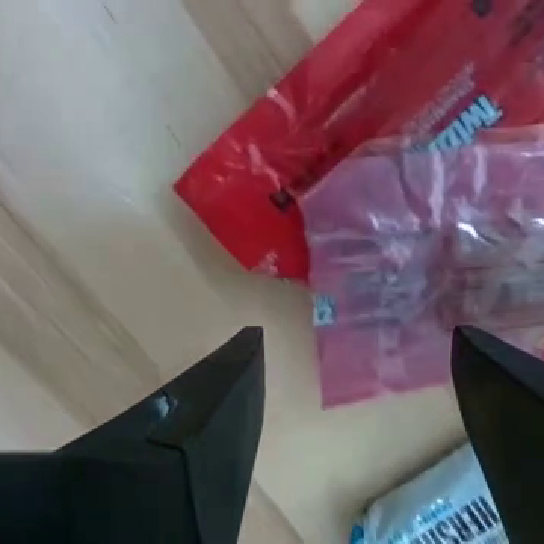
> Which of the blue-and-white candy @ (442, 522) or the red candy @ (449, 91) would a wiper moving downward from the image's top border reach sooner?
the red candy
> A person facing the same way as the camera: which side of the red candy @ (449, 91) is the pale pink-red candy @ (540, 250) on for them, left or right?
right
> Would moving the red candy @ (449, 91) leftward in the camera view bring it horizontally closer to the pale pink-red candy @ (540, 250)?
no
